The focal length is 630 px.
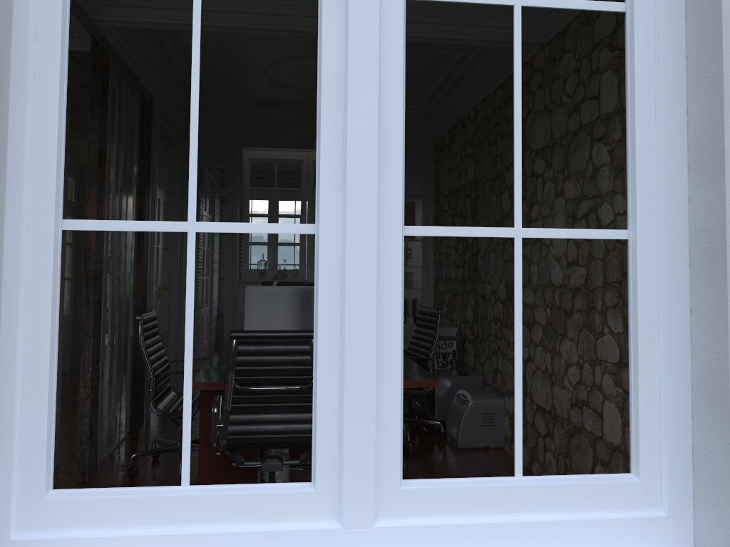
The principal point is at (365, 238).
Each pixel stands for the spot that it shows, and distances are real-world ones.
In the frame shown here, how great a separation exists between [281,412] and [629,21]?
236 cm

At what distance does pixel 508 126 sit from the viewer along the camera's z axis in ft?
15.4

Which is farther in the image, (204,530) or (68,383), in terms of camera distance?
(68,383)

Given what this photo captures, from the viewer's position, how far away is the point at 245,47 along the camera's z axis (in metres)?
4.79

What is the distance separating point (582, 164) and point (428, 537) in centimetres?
261

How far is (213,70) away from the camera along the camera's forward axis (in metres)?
5.37

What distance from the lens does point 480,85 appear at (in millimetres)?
5297

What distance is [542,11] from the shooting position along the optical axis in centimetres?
392

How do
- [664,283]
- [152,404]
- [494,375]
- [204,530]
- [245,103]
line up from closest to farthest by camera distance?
[204,530] → [664,283] → [152,404] → [494,375] → [245,103]

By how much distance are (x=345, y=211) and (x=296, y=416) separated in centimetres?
201

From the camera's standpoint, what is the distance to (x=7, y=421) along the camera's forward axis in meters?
1.27

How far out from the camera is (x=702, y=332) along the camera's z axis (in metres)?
1.41

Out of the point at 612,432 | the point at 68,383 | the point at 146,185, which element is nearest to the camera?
the point at 612,432

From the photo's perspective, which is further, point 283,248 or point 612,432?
point 283,248

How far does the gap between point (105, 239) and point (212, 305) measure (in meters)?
5.66

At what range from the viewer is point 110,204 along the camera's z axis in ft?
40.5

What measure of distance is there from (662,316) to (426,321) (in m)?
3.66

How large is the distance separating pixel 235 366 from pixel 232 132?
4.33 m

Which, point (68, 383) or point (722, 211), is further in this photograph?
point (68, 383)

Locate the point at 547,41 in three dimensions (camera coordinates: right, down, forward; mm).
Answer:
(1162, -1250, 4011)

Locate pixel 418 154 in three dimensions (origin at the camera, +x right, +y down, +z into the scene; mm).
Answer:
(609, -952, 7145)

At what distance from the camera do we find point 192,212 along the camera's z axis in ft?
4.51

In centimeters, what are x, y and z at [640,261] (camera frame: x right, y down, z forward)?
(64, 5, 146)
